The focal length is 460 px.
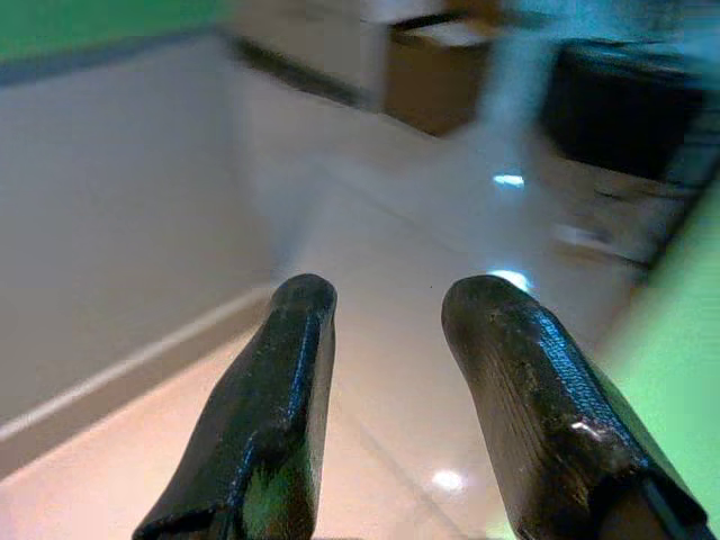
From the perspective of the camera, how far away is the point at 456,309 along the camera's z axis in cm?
8.9

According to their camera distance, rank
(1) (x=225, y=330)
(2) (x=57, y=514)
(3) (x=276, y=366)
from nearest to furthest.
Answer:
(3) (x=276, y=366) < (2) (x=57, y=514) < (1) (x=225, y=330)

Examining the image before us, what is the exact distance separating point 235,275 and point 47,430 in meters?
0.423

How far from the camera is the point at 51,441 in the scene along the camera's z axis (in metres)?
0.804

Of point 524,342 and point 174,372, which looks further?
point 174,372

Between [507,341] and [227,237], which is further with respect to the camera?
[227,237]

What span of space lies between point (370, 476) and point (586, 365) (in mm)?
794

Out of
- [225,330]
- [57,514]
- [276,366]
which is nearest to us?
[276,366]

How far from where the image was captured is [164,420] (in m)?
0.838

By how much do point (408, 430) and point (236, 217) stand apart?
19.85 inches

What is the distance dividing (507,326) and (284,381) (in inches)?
1.43

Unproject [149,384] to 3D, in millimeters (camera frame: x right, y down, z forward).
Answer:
(-417, 228, 876)

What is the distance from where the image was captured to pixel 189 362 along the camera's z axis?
3.003 feet

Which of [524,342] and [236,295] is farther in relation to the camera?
[236,295]

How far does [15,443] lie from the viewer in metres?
0.771

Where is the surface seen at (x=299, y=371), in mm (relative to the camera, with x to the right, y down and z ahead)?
(-9, 15, 65)

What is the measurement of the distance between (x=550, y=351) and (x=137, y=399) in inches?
37.74

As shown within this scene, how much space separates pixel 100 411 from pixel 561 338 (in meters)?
0.964

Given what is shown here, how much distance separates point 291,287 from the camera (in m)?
0.092

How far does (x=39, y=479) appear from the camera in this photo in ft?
2.535

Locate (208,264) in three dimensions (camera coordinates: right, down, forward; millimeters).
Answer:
(-288, -4, 843)

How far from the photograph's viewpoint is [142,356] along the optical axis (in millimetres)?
848

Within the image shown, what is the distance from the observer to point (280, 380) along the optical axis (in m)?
0.063
